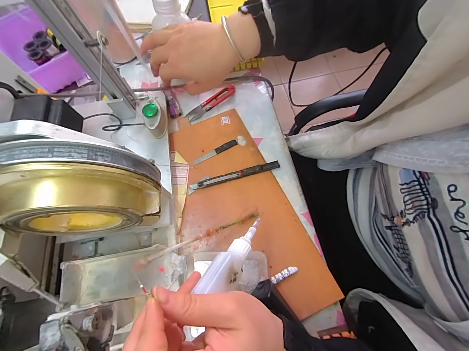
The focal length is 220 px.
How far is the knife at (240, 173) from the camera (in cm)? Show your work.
Opposite edges: (190, 187), (279, 163)
True span parallel to the image plane ≈ 14.0 cm
Apparent span = sqrt((279 - 190)^2 + (187 - 163)^2) = 92 px
Distance from the camera = focal length * true span / apparent span = 220 * 14.0 / 92 = 33.5 cm
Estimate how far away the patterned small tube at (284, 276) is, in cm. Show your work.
Opposite edges: (271, 282), (297, 267)
True span parallel to the image plane ≈ 3.8 cm
Apparent span = sqrt((297 - 271)^2 + (282 - 267)^2) = 30 px
Distance from the camera = focal length * true span / apparent span = 220 * 3.8 / 30 = 27.9 cm
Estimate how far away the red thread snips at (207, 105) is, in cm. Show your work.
Opposite edges: (188, 118), (234, 86)
True span parallel to the image plane ≈ 10.0 cm
Apparent span = sqrt((234 - 188)^2 + (118 - 86)^2) = 56 px
Distance from the camera = focal length * true span / apparent span = 220 * 10.0 / 56 = 39.3 cm
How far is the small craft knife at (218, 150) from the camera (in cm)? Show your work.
Opposite edges: (193, 162), (237, 140)
True span parallel to the image plane ≈ 7.8 cm
Apparent span = sqrt((237 - 193)^2 + (162 - 140)^2) = 49 px
Distance from the camera = focal length * true span / apparent span = 220 * 7.8 / 49 = 35.0 cm
